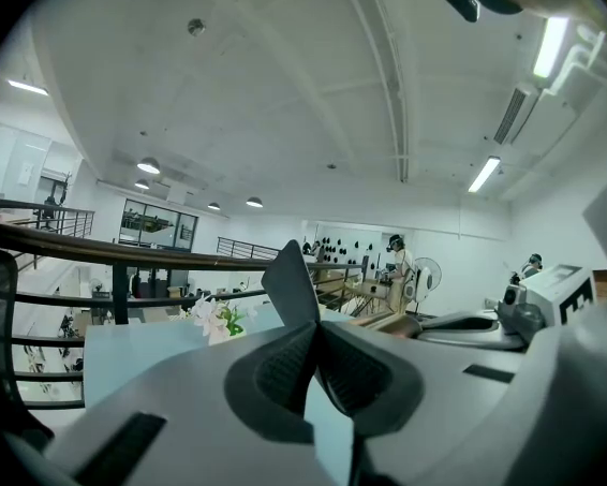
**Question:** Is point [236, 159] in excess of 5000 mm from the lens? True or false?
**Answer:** False

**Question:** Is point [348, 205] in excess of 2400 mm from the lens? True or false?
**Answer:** True

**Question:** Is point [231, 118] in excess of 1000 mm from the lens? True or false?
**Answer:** True

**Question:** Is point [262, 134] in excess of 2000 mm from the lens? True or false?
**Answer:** True

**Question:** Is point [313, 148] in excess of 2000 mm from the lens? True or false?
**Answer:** True

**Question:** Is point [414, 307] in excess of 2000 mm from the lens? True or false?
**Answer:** True

